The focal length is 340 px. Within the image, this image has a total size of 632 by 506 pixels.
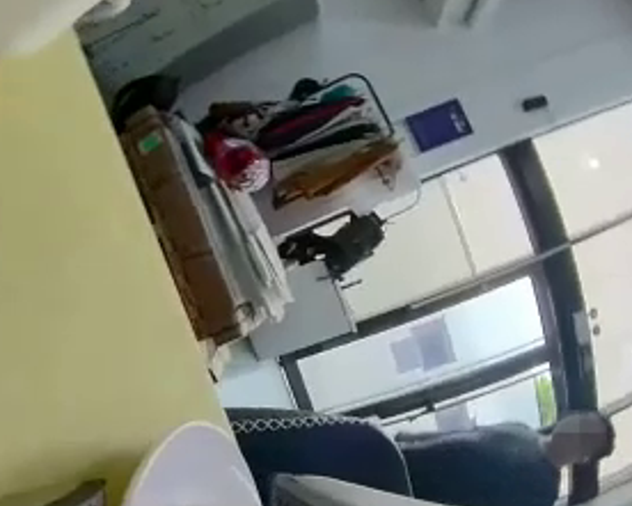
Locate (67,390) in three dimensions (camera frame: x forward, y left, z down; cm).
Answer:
(9.3, 8.4, 4.7)

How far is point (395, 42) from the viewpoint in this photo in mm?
2755

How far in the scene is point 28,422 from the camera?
2.83 inches

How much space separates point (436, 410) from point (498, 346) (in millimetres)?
775

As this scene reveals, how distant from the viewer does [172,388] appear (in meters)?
0.159

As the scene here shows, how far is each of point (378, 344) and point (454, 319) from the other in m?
0.683

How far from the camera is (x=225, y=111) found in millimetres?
2312

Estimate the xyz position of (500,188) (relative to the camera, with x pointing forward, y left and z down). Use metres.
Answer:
(3.039, -1.573, -0.559)

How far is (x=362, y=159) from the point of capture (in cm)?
223.9

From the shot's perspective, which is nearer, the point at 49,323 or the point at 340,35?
the point at 49,323

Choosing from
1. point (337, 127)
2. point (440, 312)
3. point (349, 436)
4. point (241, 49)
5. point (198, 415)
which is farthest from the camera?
point (440, 312)

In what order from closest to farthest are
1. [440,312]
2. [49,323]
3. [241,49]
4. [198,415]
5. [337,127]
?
[49,323]
[198,415]
[337,127]
[241,49]
[440,312]

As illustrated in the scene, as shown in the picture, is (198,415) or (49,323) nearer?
(49,323)

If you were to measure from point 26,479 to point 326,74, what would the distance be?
3106mm

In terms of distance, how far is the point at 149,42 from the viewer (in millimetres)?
2400

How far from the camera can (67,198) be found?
133mm

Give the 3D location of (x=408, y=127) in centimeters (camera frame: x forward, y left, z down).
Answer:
(274.5, -72.6, -95.0)

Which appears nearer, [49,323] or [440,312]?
[49,323]

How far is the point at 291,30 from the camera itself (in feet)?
9.175

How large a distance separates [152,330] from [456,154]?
2937 mm

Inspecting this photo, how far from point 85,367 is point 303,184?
7.122 ft

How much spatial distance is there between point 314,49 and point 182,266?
221.7cm

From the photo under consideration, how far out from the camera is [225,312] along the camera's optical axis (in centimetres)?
157.3
